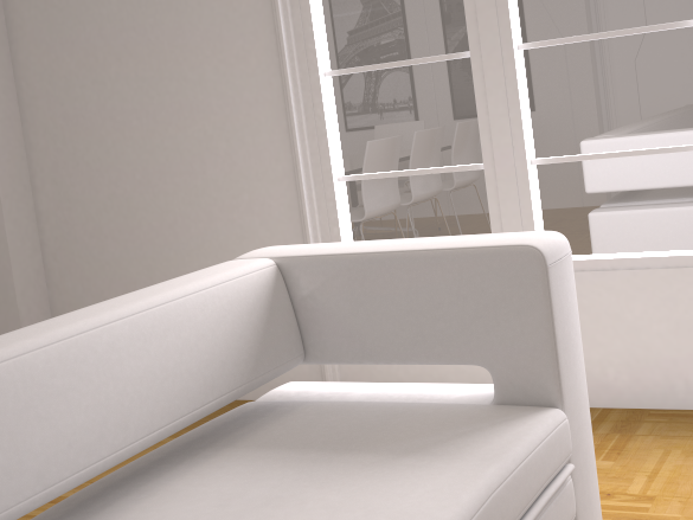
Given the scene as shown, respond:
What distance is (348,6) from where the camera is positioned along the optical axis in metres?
3.95

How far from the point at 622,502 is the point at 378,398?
891mm

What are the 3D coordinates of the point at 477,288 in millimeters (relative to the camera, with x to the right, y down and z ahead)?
(279, 60, 2226)

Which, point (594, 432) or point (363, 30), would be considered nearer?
point (594, 432)

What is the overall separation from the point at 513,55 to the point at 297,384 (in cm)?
156

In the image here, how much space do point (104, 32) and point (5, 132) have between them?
68 cm

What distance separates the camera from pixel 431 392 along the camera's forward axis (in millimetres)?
2436

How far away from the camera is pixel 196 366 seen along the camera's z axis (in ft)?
7.01

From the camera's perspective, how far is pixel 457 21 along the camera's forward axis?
374cm

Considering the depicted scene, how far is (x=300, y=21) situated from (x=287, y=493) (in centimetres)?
250

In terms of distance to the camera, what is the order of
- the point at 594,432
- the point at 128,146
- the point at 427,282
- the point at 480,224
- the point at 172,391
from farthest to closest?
the point at 128,146 → the point at 480,224 → the point at 594,432 → the point at 427,282 → the point at 172,391

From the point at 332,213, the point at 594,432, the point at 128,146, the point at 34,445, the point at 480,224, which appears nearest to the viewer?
the point at 34,445

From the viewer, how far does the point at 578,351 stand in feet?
7.49

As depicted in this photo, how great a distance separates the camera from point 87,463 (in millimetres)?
1862

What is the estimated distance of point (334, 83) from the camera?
4040mm

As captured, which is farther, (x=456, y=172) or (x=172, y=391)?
(x=456, y=172)

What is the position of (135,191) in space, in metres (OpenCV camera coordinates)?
(-0.90, -0.30, 4.56)

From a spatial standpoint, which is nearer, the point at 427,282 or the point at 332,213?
the point at 427,282

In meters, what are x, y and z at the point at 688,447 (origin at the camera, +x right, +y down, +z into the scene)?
(1.06, 0.58, 3.23)

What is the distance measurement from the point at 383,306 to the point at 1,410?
35.0 inches

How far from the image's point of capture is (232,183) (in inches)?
170

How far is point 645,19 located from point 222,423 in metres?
2.01

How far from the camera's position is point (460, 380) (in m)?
3.97
